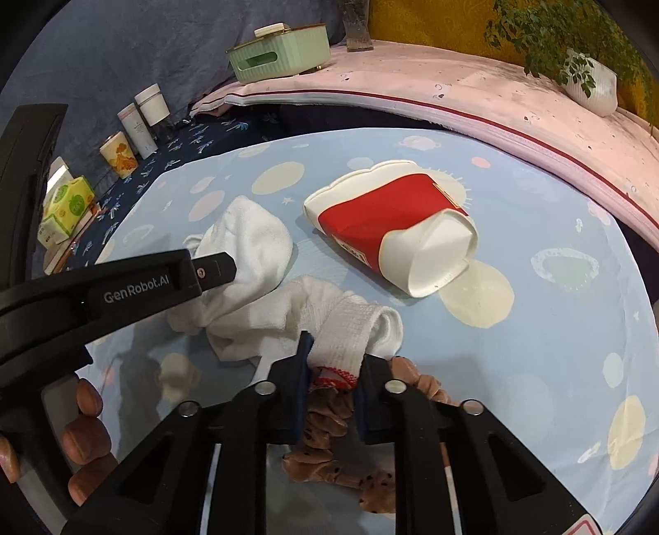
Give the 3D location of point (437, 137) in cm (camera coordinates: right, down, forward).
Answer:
(11.5, -15.0, 22.8)

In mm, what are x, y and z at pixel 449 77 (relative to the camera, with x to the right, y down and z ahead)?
(193, -324, 286)

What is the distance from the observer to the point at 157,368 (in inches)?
5.48

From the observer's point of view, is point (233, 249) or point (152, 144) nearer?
point (233, 249)

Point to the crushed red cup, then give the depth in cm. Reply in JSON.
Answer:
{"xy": [391, 226], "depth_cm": 12.1}

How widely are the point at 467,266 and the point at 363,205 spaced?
0.237 feet

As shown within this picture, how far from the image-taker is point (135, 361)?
146 mm

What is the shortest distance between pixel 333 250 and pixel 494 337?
11.1 centimetres

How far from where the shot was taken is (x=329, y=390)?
9.5 cm

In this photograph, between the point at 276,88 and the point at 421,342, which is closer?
the point at 421,342

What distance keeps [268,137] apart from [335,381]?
23.38 inches

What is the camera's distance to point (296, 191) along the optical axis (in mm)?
209

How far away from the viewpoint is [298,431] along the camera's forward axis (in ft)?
0.213

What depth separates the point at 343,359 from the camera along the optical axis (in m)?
0.093

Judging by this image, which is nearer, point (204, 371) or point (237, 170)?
point (204, 371)

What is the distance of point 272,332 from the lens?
129 millimetres

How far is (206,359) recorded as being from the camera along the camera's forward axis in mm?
137

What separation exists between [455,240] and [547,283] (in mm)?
81
